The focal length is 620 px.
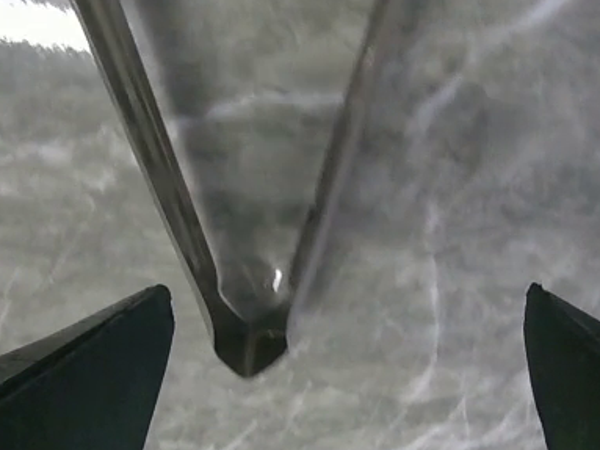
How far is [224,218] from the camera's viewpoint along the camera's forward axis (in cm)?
18.1

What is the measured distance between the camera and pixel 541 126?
0.523ft

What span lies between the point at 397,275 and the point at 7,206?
11.5 cm

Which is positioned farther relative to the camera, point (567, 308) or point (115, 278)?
point (115, 278)

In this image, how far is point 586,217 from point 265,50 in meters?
0.103

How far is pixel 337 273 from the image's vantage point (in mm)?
190

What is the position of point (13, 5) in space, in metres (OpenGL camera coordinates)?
(-0.067, 0.052, -0.152)

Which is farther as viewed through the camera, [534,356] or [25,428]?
[534,356]

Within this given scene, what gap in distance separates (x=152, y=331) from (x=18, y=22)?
8.1 cm

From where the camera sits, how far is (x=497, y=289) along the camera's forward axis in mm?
191

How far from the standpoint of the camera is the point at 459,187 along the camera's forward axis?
17.1 centimetres

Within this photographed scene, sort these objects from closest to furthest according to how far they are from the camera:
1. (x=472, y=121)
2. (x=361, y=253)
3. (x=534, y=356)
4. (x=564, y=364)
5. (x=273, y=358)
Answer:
1. (x=564, y=364)
2. (x=534, y=356)
3. (x=472, y=121)
4. (x=361, y=253)
5. (x=273, y=358)

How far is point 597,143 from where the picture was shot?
0.529 feet

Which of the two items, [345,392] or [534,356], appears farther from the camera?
[345,392]

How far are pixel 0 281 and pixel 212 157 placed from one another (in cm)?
8.1

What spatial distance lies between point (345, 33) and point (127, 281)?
0.101 meters

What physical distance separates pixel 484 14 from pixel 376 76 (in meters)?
0.030

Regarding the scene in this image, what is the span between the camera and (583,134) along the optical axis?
0.525ft

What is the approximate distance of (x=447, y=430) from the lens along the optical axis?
22.9 centimetres

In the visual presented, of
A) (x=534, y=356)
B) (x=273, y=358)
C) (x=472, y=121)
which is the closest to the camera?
(x=534, y=356)

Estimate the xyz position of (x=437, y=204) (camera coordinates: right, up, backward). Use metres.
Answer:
(0.040, 0.006, -0.175)

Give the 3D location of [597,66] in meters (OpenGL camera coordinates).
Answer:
(0.076, 0.040, -0.150)

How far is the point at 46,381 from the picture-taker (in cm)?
9.8
